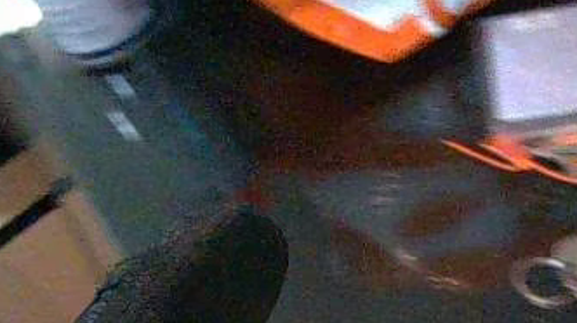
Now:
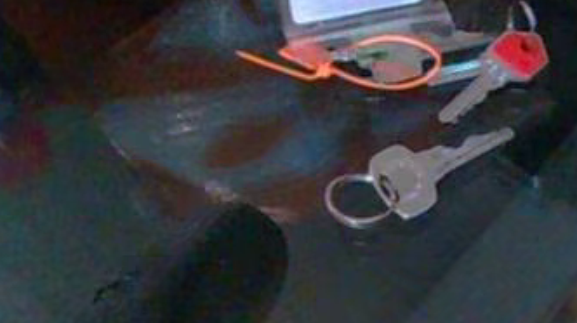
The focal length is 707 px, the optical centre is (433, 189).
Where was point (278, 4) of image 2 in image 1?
[485, 101]
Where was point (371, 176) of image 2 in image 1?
[559, 262]
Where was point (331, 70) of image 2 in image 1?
[528, 163]
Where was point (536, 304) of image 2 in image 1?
out of view
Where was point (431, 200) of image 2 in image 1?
out of view
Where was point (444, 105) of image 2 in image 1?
out of view
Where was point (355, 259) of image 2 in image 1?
out of view
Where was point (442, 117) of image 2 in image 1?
out of view
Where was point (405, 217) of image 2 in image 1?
out of view
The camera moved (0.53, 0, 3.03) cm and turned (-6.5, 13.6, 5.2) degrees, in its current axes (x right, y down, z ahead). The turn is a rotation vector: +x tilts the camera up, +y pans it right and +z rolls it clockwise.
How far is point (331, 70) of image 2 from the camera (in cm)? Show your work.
Same point in image 1: (528, 163)
Lens distortion: small
Corrected for the turn = (528, 163) rotated by (6.5, -13.6, -5.2) degrees = (353, 81)
Disparity in x = 353 − 331 = 22 px
Pixels from centre = 353 − 433 = -80 px
Depth = (focal length × move right − pixels from centre × move ahead) ÷ disparity = (707 × 0.53 − (-80) × 3.03) ÷ 22 = (374.71 − (-242.4)) ÷ 22 = 617.11 ÷ 22 = 28.1 cm
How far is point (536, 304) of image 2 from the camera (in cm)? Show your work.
Same point in image 1: out of view, so can't triangulate
Depth ≈ 24.0 cm
